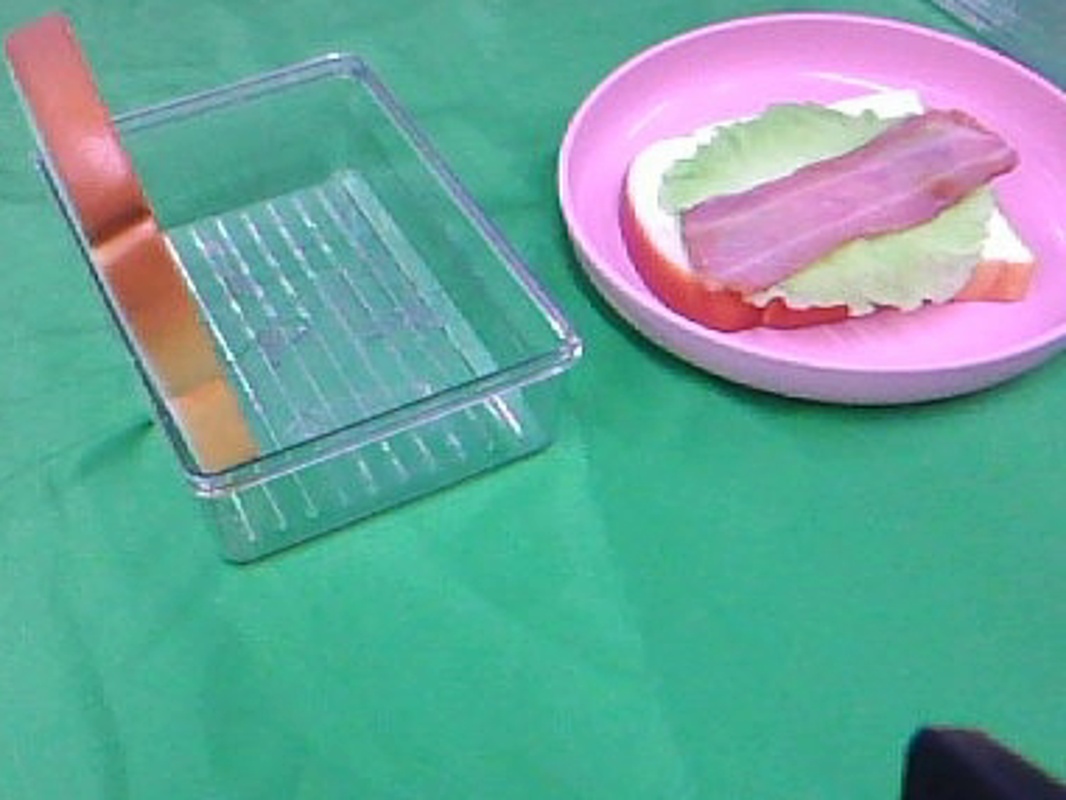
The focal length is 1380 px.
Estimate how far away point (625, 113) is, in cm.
56.5
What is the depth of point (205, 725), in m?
0.407
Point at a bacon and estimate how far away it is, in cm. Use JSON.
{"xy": [759, 236], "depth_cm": 49.4}
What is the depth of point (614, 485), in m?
0.463
